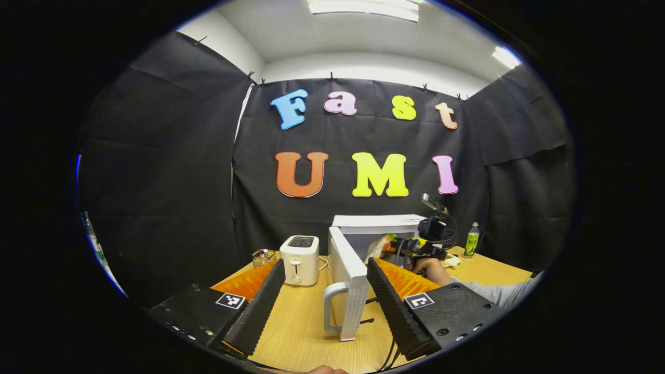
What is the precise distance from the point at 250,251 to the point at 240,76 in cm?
139.5

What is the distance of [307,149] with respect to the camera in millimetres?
987

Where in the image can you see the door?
[345,275]

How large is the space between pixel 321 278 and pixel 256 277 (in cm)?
54.1

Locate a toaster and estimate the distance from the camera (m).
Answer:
(300,259), 0.476 m

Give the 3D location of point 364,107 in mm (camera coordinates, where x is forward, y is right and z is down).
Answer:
(1021, 236, -655)

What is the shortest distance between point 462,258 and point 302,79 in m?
1.713

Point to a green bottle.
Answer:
(471,240)

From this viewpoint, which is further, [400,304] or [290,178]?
[290,178]

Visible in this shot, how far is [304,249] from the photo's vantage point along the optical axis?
0.500 metres

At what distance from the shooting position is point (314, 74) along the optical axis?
3.825 ft

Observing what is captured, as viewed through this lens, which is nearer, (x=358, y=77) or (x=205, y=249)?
(x=205, y=249)

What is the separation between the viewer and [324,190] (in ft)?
3.150

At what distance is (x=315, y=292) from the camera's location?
44.3cm

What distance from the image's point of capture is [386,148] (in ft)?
3.248

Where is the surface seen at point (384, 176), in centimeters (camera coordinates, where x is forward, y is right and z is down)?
(96.7, 32.6, -9.0)

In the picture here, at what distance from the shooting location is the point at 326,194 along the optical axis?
3.142ft

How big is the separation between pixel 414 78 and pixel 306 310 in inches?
77.96

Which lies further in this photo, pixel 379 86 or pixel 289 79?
pixel 289 79

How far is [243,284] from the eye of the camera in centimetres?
8.7
